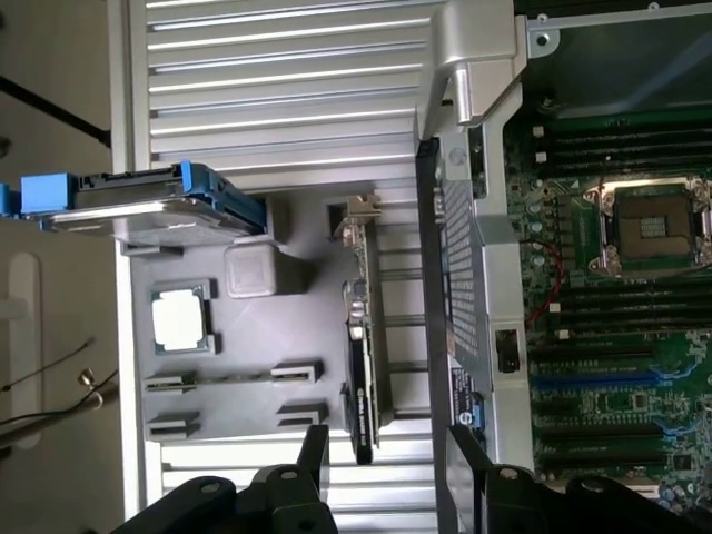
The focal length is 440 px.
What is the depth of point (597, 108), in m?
0.34
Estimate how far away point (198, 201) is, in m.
0.24
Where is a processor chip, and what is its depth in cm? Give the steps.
Pixel: (653, 225)
Endpoints: (615, 228), (692, 223)
Size in the image = √((692 − 615)² + (228 − 223)²) = 77 px
True size ≈ 5.7 cm
Depth = focal length × true size ÷ size in the image = 440 × 5.7 ÷ 77 = 32.6 cm
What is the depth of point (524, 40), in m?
0.20
